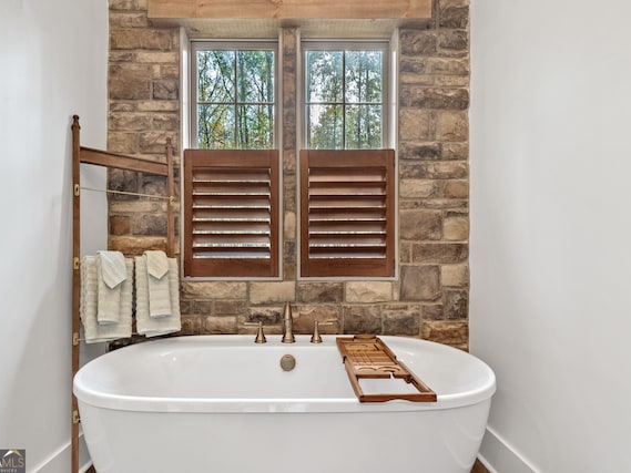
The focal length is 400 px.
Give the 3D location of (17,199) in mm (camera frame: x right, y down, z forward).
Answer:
(-1215, -149, 1590)

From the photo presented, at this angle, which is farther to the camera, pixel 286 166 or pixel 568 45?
pixel 286 166

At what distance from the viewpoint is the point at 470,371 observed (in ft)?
6.07

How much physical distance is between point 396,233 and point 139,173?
1.56 meters

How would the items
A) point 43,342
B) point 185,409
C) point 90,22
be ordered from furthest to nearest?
point 90,22 > point 43,342 > point 185,409

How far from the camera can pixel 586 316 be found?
4.72 ft

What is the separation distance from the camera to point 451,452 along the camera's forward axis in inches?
56.7

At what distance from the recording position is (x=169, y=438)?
136 cm

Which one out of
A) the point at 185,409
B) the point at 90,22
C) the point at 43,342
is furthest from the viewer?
the point at 90,22

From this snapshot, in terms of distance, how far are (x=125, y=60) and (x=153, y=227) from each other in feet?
3.26

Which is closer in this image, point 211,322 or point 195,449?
point 195,449

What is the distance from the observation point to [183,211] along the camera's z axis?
91.8 inches

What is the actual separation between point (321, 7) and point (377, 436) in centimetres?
220

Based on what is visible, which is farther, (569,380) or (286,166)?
(286,166)

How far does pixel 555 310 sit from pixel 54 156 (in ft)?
7.54

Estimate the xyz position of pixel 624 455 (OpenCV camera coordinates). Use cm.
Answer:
(99, 70, 128)

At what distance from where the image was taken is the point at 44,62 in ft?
5.85

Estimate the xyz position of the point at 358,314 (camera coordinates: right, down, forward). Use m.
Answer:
(0.26, 0.46, 2.34)

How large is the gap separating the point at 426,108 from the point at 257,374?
1.81 m

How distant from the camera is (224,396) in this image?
2106 millimetres

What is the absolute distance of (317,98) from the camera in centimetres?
251

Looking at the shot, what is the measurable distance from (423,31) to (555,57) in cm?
93

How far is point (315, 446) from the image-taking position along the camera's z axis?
4.52 feet
